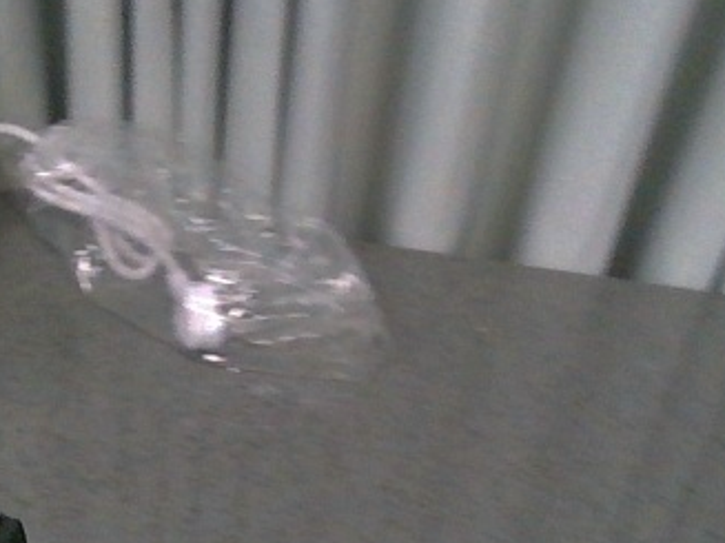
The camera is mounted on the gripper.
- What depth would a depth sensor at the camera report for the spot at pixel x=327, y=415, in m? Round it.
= 0.42
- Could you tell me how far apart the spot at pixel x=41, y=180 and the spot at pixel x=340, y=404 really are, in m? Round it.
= 0.24
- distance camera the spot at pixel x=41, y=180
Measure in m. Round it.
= 0.53
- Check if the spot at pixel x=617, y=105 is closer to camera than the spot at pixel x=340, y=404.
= Nope
